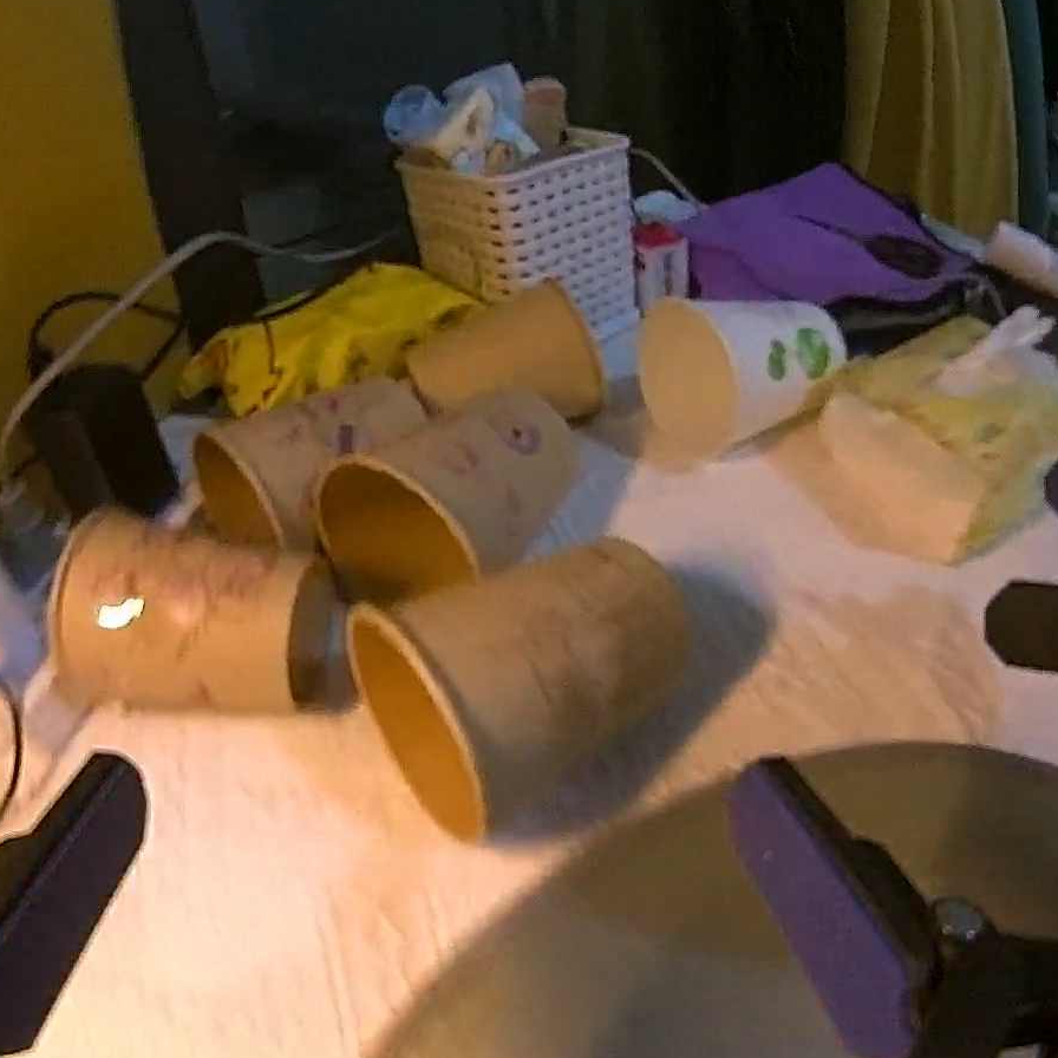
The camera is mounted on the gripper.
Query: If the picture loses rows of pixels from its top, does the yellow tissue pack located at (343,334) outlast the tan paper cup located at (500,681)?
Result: no
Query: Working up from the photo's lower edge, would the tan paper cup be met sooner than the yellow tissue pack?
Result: yes
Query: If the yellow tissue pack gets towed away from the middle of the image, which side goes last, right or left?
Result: right
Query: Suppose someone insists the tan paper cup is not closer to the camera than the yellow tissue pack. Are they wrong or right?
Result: wrong
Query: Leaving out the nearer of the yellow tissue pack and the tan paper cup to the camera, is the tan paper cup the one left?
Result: no
